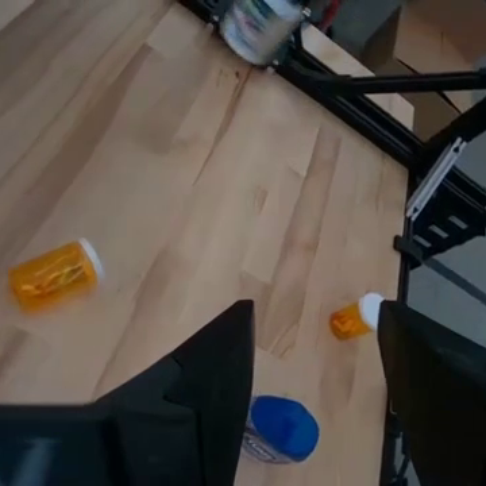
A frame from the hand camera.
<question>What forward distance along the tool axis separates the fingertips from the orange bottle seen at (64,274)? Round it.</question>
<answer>It's 25 centimeters.</answer>
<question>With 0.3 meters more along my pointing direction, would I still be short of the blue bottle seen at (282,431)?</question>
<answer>No.</answer>
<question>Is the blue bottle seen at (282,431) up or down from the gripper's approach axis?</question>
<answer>In the gripper frame, the vertical direction toward the blue bottle seen at (282,431) is down.</answer>
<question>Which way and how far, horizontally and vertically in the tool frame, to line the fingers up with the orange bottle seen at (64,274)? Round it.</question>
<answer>You'd move 20 centimeters to the left and 10 centimeters down.</answer>
